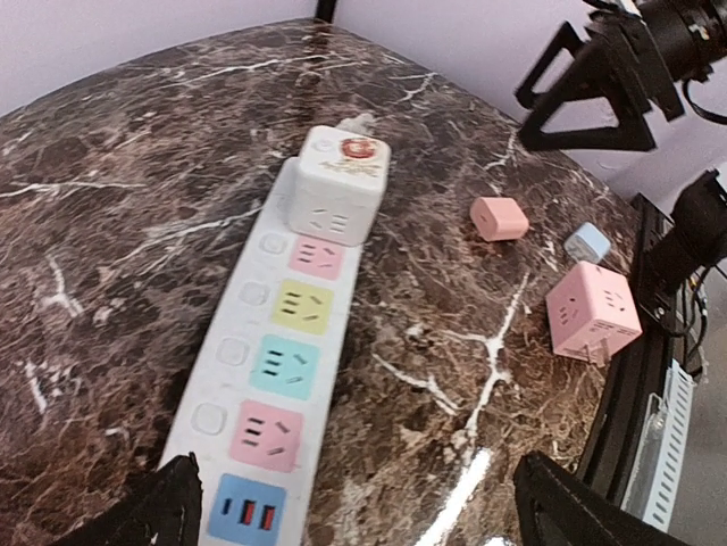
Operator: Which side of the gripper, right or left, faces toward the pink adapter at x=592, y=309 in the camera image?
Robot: right
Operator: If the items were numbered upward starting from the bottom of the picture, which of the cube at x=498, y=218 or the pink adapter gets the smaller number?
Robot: the pink adapter
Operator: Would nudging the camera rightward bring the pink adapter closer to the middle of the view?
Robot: yes
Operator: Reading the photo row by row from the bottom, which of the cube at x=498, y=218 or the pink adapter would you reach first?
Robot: the pink adapter
